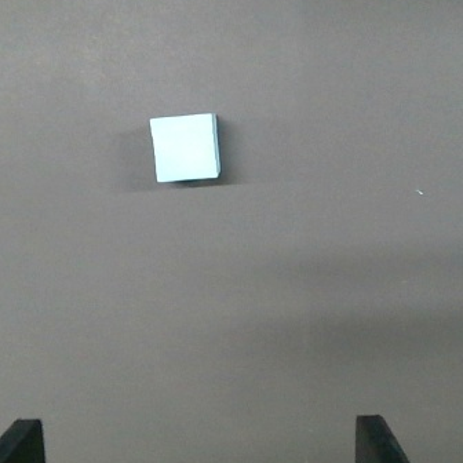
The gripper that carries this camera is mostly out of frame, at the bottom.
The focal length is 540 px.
[request] How far in front of the end effector tip, along its axis, is the light blue block? Tell me briefly.
[reply] Looks like 348mm.
[request] What lateral offset do the fingertips have to make up to be aligned with the light blue block? Tell me briefly.
[reply] Approximately 39mm left.
